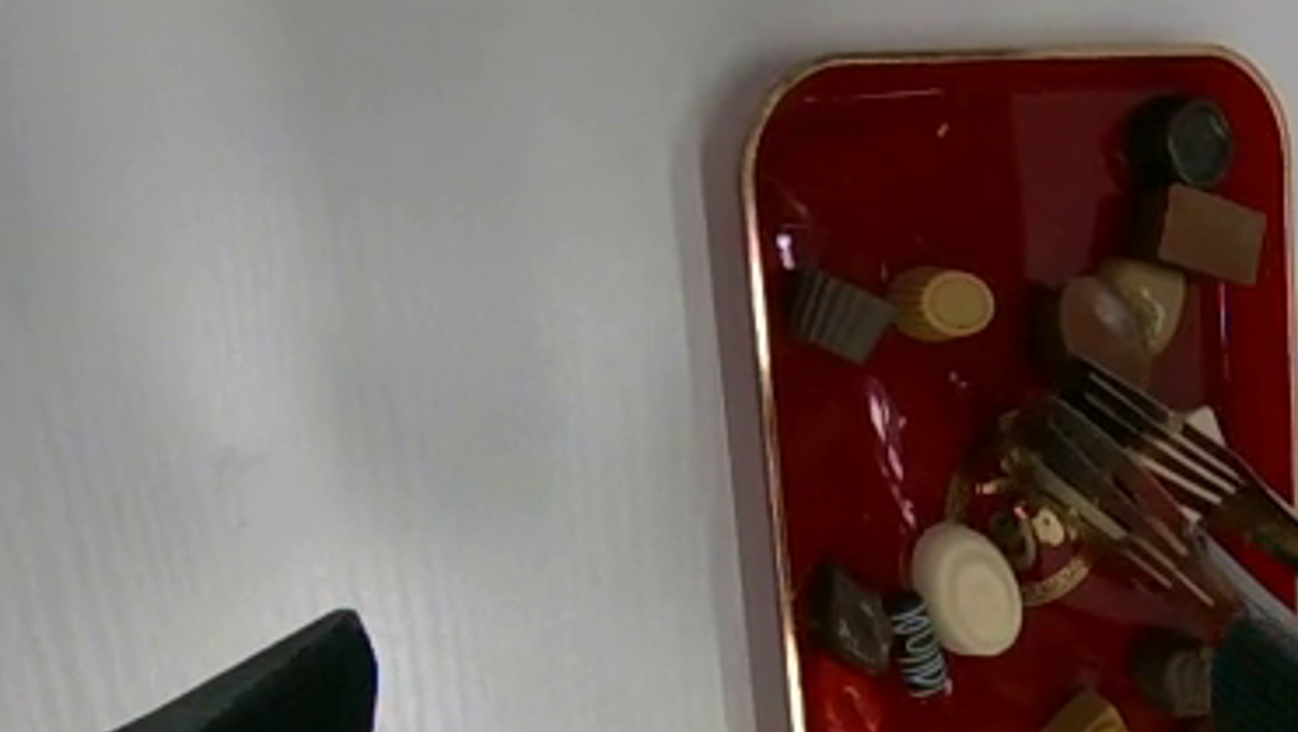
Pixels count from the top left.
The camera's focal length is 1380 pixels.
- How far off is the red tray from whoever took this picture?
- ~34.9 centimetres
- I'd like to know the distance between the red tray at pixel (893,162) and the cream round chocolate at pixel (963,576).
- ~10.7 centimetres
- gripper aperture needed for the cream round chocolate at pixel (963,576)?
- ~2.3 centimetres
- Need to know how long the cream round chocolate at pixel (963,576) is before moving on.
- ~3.7 centimetres
